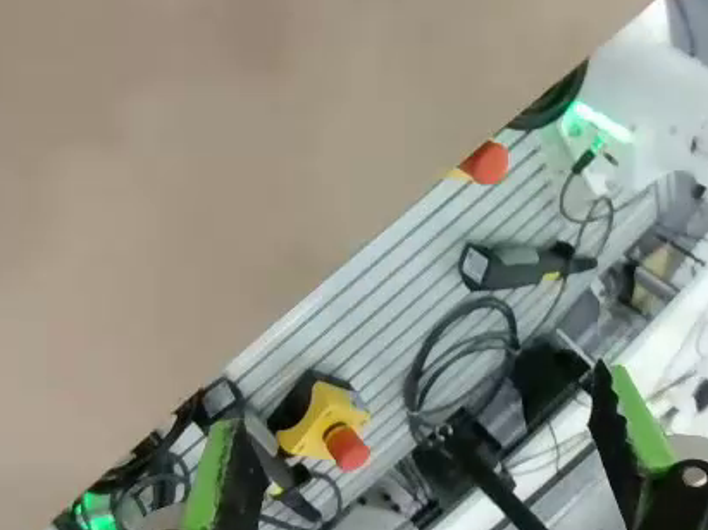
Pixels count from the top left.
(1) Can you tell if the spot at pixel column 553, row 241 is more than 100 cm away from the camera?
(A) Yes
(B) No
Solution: (B) No
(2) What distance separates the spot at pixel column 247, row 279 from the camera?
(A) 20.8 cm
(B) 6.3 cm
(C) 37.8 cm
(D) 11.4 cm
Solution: (C) 37.8 cm
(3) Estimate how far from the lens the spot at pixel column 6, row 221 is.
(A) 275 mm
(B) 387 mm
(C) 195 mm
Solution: (A) 275 mm
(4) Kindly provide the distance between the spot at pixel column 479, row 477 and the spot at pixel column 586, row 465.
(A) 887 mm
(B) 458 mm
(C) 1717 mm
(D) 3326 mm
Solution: (B) 458 mm
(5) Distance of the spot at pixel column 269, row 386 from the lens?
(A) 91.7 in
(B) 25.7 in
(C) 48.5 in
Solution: (B) 25.7 in
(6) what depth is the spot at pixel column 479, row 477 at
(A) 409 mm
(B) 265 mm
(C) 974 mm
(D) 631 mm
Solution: (D) 631 mm
